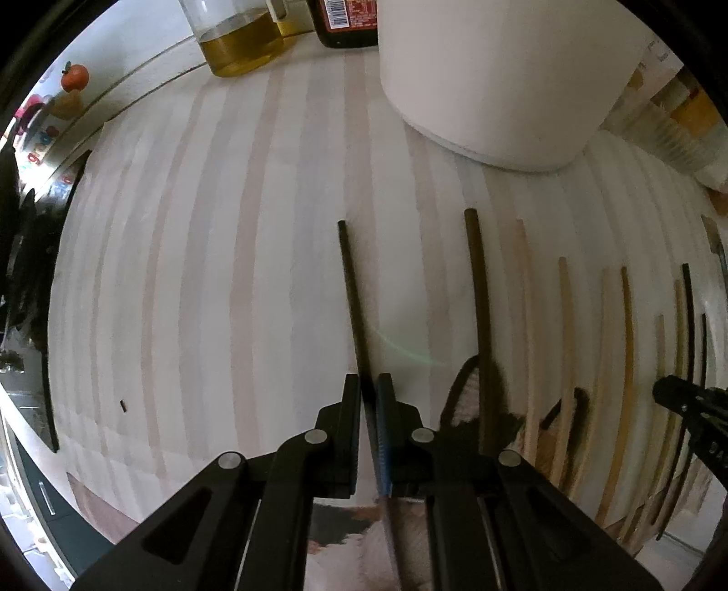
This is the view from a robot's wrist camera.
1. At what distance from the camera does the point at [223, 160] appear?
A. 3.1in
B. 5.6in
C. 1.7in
B.
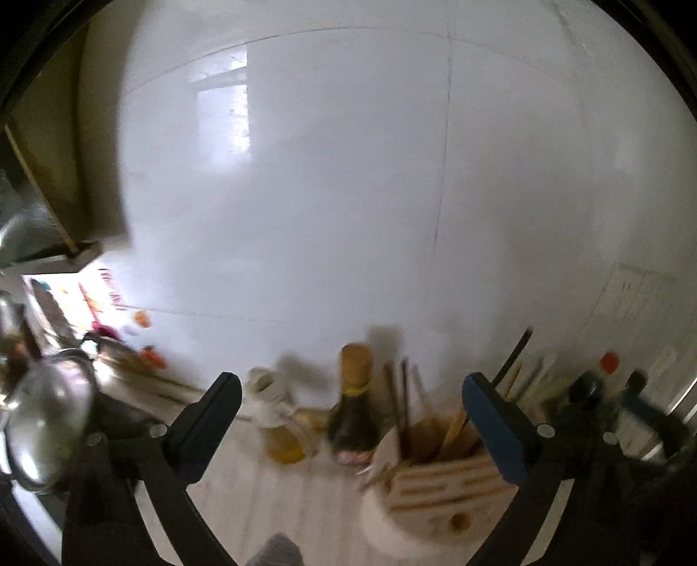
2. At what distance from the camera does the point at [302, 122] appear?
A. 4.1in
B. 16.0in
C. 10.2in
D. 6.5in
D.
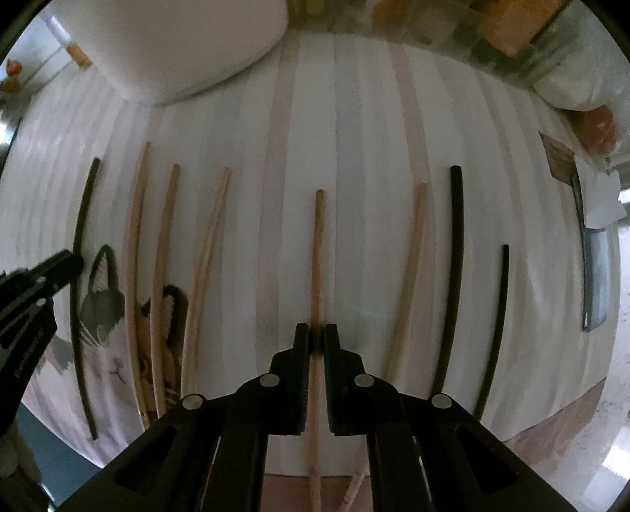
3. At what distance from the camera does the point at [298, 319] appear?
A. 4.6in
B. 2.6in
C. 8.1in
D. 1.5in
A.
